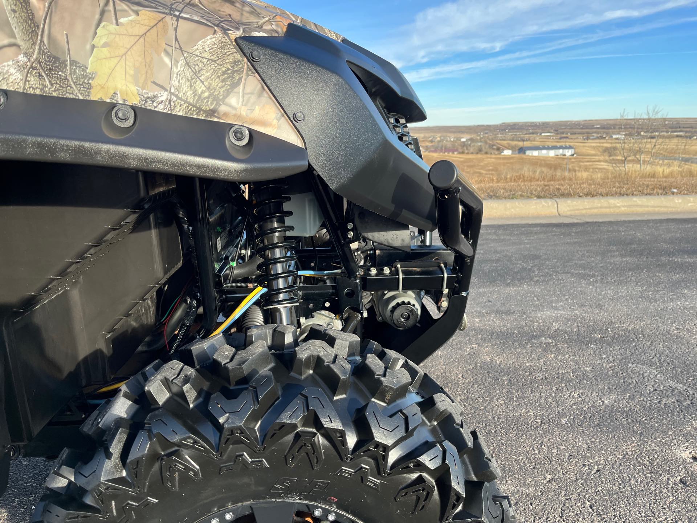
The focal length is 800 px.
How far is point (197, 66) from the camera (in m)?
1.274
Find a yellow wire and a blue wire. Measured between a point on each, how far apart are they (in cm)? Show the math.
Yellow wire: at (213, 334), depth ≈ 164.1 cm
Blue wire: at (264, 290), depth ≈ 166.3 cm
Offset in the image plane ≈ 13.5 cm
Depth offset = 166.3 − 164.1 = 2.2 cm
Straight-line distance = √(offset in the image plane² + depth offset²) = √(13.5² + 2.2²) = 13.7 cm
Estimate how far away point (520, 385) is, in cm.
243.4
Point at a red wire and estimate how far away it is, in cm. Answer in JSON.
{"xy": [168, 321], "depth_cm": 168.6}
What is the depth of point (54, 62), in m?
1.209
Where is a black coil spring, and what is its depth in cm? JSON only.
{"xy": [288, 246], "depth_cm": 155.7}
